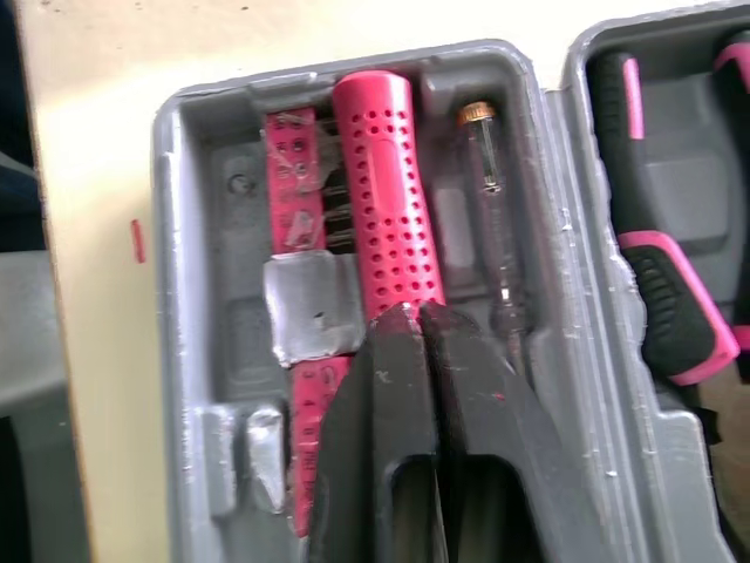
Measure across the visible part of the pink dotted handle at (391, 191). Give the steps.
Physical span ≈ 1.9 cm
Edges: (350, 198), (420, 187)
Span in pixels = √((420 - 350)² + (198 - 187)²) = 71 px
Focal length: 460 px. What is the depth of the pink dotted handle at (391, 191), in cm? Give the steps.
Distance from the camera = focal length × physical span / span in pixels = 460 × 1.9 / 71 = 12.3 cm
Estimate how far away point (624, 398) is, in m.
0.116
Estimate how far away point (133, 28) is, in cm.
16.3
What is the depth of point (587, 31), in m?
0.128
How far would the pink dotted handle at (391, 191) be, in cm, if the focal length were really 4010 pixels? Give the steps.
Distance from the camera = focal length × physical span / span in pixels = 4010 × 1.9 / 71 = 107.3 cm
